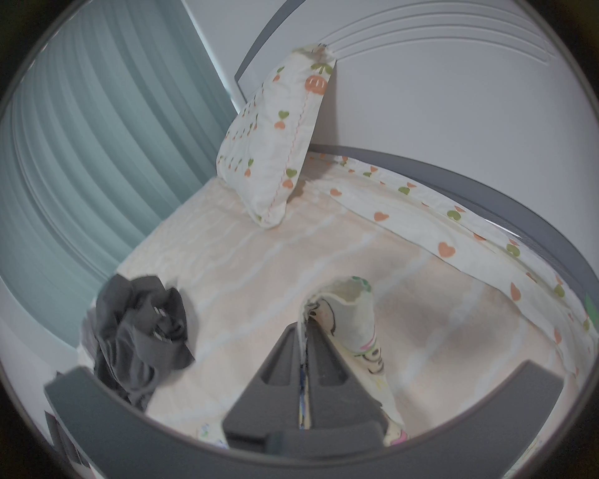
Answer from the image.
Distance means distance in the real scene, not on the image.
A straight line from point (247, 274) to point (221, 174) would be 0.549 m long.
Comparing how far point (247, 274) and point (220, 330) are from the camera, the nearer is point (220, 330).
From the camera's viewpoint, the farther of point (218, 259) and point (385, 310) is point (218, 259).
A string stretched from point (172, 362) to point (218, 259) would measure 0.200 m.
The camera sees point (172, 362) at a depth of 0.156 m.
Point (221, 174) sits 0.617 m from the camera.
